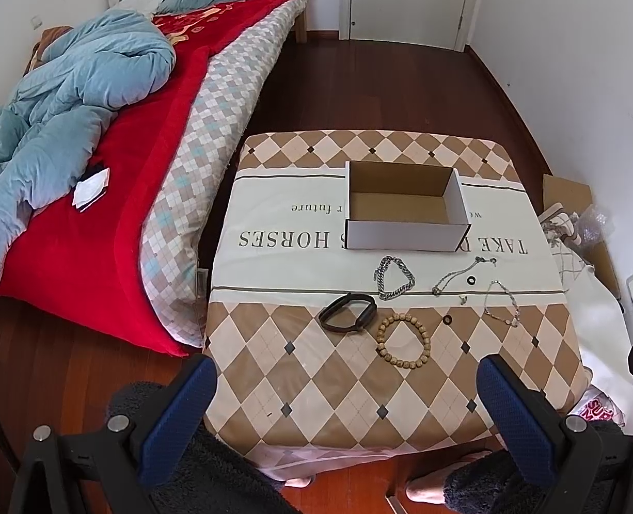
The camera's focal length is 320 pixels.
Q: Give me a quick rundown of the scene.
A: A bedroom with a dark wood floor, a bed on the left and a table covered with a diamond-patterned cloth in the middle. The table holds an open box and several bracelets and other small jewelry pieces. A person's feet are partly visible near the bottom, along with two dark gripper fingers with blue pads.
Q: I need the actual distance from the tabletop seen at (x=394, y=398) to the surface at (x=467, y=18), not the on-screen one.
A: 243.2 cm
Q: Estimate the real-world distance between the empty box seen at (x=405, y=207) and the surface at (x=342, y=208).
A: 10.6 cm
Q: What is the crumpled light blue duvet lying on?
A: The bed with the red cover
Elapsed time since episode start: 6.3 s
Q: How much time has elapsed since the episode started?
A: 6.3 s
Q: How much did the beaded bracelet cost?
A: Can't tell from the photo
